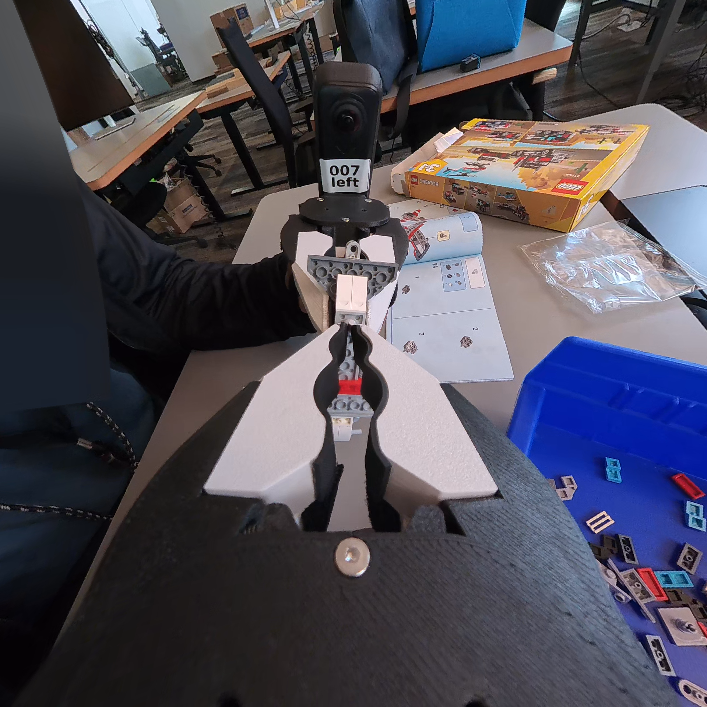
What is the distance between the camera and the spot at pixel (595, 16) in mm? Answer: Approximately 3129 mm.
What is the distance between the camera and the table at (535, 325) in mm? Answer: Approximately 318 mm.
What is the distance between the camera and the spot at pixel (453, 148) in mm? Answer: Approximately 495 mm.
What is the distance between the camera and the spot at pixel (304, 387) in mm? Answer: Approximately 93 mm.
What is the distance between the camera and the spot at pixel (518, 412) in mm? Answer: Approximately 221 mm.
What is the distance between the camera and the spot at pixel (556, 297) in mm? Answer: Approximately 332 mm.
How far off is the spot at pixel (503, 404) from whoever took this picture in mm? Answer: It's roughly 277 mm from the lens.
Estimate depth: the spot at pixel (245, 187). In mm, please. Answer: Around 2812 mm.
